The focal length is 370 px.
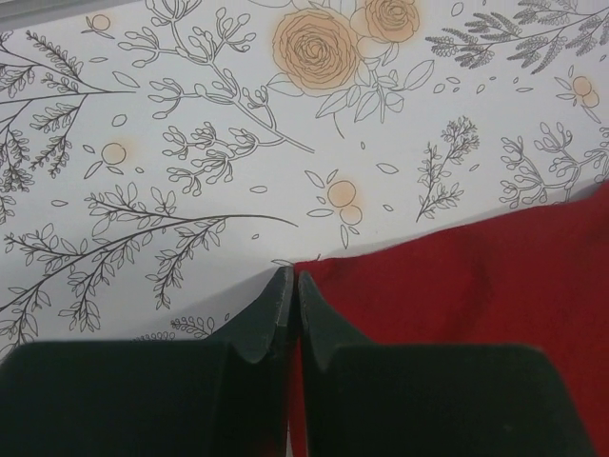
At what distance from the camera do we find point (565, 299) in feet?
0.561

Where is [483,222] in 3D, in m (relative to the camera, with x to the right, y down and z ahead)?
(0.086, -0.004, 0.170)

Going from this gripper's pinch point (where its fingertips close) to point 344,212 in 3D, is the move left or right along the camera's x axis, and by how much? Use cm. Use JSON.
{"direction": "right", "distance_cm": 2.2}

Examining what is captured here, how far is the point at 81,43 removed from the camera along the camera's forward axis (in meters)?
0.149

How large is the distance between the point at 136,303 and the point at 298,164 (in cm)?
8.6

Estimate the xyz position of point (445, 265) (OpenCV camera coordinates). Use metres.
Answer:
(0.065, 0.015, 0.164)

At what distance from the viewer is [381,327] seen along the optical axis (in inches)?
6.15

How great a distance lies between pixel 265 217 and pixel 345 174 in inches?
1.57

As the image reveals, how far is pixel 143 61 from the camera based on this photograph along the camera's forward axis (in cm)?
15.2

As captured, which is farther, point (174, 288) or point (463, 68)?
point (463, 68)

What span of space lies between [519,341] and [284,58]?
0.537 feet

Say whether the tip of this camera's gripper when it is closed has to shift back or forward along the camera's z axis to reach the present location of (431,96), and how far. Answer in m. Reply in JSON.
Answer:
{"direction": "forward", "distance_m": 0.023}

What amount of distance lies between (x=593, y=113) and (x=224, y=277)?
0.651 feet

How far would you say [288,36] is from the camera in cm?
16.3

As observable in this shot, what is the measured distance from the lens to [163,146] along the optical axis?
0.494 ft

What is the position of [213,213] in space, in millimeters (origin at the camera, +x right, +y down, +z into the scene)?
(-34, -7, 152)

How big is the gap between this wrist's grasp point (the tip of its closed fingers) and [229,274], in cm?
2.6

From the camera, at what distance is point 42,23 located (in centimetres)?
14.7

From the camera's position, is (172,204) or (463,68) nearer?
(172,204)

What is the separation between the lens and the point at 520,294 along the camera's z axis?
0.168 metres

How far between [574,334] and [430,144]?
0.110 metres

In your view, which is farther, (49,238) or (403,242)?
(403,242)

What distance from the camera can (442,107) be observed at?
0.566 feet

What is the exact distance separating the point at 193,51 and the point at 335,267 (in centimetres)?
10.8

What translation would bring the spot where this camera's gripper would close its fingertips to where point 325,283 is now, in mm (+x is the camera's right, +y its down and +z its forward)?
(13, 3, 7)
